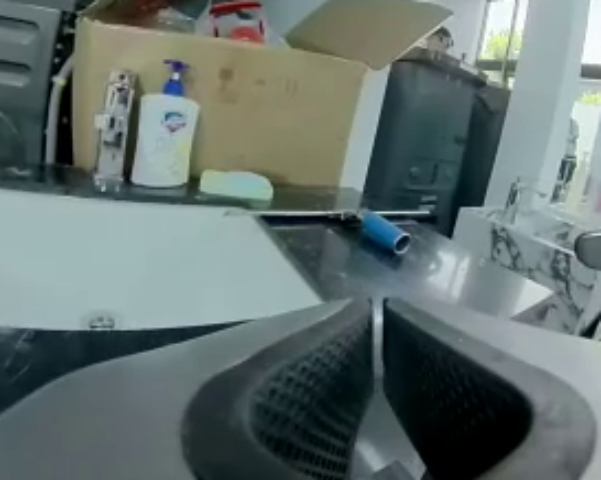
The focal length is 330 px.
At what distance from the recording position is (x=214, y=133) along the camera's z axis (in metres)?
0.596

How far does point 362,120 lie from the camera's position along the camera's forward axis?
3.167ft

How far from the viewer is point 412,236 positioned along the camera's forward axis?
0.532 metres

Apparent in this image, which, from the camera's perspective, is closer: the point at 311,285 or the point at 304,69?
the point at 311,285

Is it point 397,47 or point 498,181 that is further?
point 498,181

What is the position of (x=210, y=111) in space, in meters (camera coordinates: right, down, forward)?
(-0.168, -0.221, 0.567)

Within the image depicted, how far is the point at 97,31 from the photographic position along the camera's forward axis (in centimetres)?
44.2

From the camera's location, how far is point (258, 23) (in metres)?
0.603

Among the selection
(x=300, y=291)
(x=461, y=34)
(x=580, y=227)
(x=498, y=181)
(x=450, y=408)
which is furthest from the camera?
(x=461, y=34)

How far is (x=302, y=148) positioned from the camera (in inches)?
26.92

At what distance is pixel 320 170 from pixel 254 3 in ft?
1.292

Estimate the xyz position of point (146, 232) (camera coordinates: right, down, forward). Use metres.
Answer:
(-0.192, -0.004, 0.420)

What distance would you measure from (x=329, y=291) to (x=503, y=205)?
1397 millimetres

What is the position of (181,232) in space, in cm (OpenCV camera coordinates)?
(-15.1, -0.6, 43.5)

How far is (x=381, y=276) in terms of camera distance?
39.4 centimetres

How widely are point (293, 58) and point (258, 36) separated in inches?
4.41

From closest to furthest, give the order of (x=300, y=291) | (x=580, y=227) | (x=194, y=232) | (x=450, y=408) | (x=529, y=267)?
1. (x=450, y=408)
2. (x=300, y=291)
3. (x=194, y=232)
4. (x=529, y=267)
5. (x=580, y=227)

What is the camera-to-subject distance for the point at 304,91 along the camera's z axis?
60.4 cm

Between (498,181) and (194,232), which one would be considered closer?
(194,232)

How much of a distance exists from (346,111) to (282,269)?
1.417ft

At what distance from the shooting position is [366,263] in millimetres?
423

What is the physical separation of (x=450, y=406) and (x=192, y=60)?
0.585m

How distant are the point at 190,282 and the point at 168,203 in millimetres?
235
